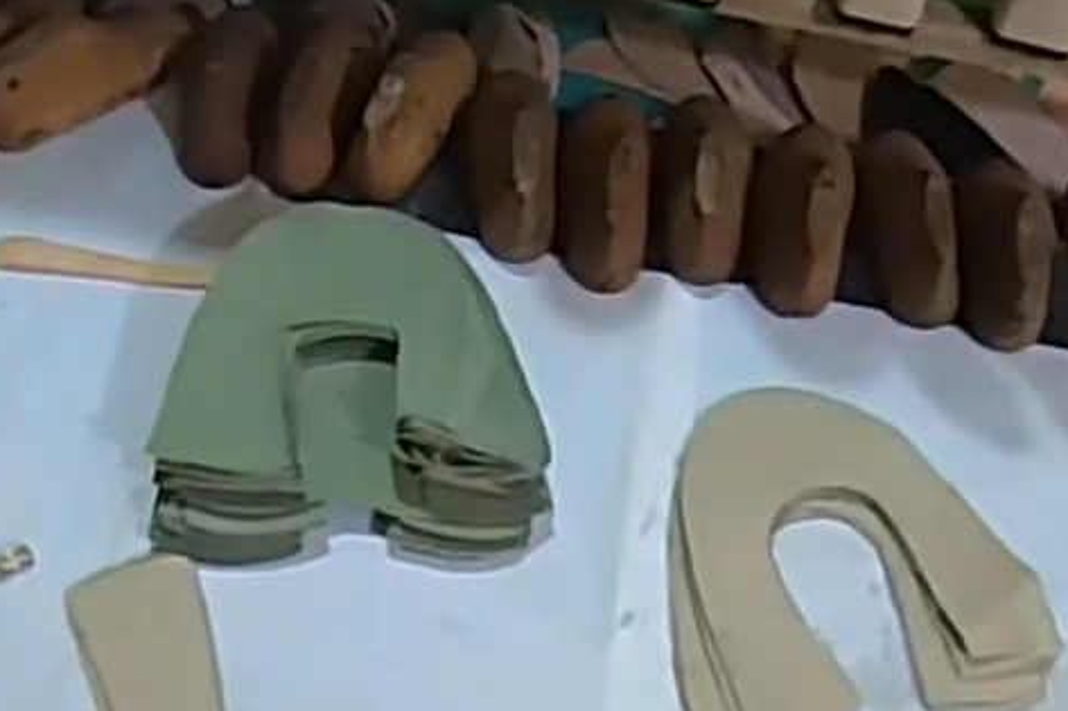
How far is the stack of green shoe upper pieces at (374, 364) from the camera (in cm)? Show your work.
Edge pixels: (148, 444), (549, 444)
Actual size ~ 18.8 cm
Size in the image = 549 - 148 = 401 px
Focal length ~ 1530 px
Depth = focal length * actual size / size in the image = 1530 * 18.8 / 401 = 71.7 cm
